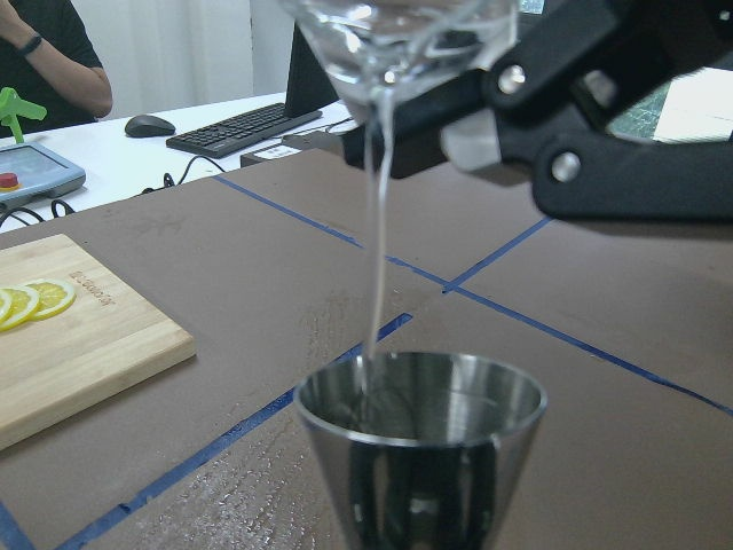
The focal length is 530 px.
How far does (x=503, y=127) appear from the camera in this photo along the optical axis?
0.380 ft

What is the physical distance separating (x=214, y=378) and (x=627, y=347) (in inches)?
13.70

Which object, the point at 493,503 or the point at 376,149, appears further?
the point at 493,503

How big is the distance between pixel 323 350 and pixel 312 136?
72.6cm

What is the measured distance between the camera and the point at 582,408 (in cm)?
39.6

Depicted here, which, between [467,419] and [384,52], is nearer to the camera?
[384,52]

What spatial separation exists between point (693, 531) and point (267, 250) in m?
0.44

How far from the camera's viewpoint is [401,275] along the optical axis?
0.55 meters

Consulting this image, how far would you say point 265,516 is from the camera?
0.30 metres

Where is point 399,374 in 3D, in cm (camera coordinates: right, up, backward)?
(1.2, -3.5, -19.4)

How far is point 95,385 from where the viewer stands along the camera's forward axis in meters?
0.36

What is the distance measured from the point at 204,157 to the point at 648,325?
0.90 meters

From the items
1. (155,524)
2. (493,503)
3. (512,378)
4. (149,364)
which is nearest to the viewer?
(493,503)

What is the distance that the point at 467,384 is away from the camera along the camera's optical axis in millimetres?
192

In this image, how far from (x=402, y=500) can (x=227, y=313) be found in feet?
1.13

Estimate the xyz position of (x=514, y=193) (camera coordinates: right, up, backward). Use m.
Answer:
(0.215, 0.124, -0.775)

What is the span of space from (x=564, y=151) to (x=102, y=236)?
1.874 feet

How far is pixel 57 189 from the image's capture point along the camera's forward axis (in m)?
0.89

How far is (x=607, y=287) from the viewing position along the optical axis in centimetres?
55.8

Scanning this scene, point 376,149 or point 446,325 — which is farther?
point 446,325

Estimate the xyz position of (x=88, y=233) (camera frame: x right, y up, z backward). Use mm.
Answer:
(-304, 49, -581)

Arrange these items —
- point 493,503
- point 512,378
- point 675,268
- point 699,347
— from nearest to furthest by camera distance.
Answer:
point 493,503
point 512,378
point 699,347
point 675,268

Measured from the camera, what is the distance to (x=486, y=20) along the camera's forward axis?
0.11 meters
